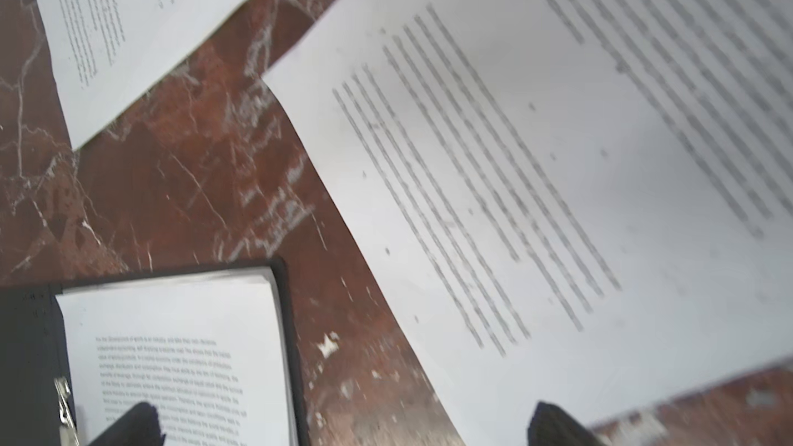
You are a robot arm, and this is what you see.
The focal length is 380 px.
[INFO] sideways offset of the sheet at pixel <582, 98> from fingertips: right: 3.8 inches
[INFO] measured depth of the sheet at pixel <582, 98>: 5.8 inches
[INFO] gripper advance to level with the black cover at pixel <4, 324>: 8.9 inches
[INFO] left/right shift for the black cover at pixel <4, 324>: left: 13.0 inches
